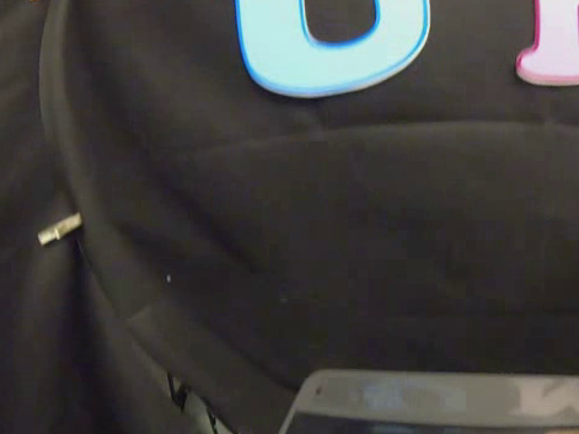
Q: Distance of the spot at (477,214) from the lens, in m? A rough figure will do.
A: 0.54 m
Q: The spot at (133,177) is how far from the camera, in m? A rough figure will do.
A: 0.76 m
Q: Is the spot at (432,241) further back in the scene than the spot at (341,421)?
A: yep
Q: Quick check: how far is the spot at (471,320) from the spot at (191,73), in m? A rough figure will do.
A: 0.69 m
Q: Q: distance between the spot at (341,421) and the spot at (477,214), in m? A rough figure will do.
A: 0.38 m
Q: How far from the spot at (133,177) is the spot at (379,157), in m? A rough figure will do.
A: 0.49 m
